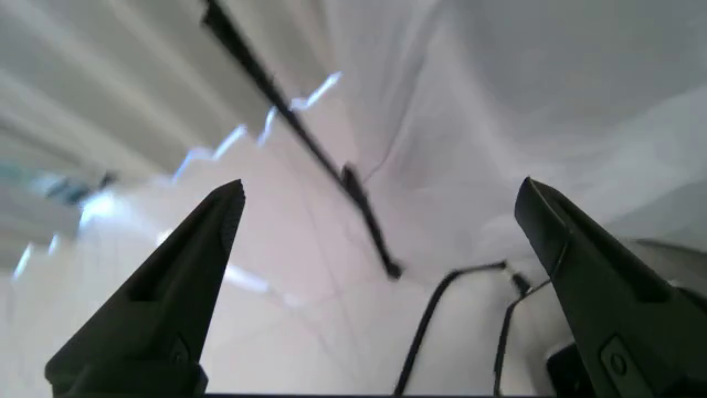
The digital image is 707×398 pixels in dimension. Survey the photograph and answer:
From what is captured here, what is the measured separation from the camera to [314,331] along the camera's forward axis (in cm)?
102.9

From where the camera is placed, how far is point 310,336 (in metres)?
1.02

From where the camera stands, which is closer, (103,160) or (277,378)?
(277,378)

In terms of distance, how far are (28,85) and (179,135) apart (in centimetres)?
44.7

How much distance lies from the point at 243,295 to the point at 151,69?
2.533 feet

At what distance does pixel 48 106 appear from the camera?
1078 mm

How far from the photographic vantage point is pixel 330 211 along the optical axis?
1184 millimetres

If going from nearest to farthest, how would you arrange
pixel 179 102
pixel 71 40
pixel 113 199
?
1. pixel 71 40
2. pixel 179 102
3. pixel 113 199

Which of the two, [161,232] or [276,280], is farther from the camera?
[161,232]

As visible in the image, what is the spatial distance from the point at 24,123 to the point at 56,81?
0.25 metres

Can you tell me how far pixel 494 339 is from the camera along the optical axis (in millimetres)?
875

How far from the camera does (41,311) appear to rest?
1405 millimetres

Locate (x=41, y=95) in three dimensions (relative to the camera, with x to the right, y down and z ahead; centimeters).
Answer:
(-91.0, -31.3, 103.8)

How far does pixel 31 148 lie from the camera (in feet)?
4.09

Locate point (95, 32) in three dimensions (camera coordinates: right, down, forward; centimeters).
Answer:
(-70.2, -46.6, 97.0)

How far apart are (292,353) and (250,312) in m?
0.20

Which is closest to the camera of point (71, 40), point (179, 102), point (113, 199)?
point (71, 40)

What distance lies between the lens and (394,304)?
0.99m

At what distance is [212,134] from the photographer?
1394 millimetres

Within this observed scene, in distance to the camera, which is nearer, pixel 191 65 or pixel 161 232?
pixel 191 65

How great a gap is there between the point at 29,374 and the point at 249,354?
36.50 inches

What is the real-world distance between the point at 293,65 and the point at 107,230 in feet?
3.35

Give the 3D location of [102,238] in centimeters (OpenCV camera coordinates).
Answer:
(-102.4, 15.0, 145.9)
